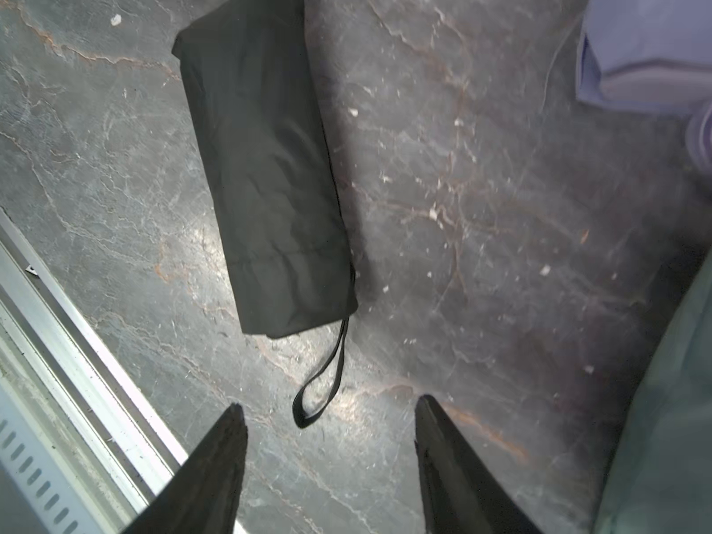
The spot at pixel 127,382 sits 0.194 m from the camera.
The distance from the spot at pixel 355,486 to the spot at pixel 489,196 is 0.178 m.
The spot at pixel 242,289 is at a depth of 0.157 m.
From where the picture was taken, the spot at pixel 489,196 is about 0.173 m away.
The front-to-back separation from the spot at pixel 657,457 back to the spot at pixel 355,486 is 0.037 m.
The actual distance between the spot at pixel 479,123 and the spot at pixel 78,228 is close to 0.268 m.
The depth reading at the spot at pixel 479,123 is 0.171 m.
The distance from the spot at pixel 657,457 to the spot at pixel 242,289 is 0.205 m.
